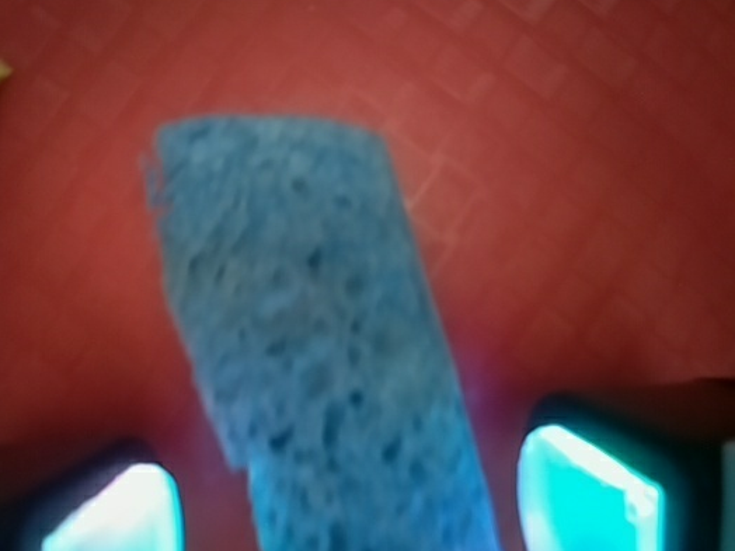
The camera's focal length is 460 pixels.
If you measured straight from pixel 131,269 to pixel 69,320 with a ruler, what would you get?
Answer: The distance is about 0.01 m.
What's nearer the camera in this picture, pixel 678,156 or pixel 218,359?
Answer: Pixel 218,359 sits closer.
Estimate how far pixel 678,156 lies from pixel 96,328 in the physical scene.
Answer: 0.09 m or so.
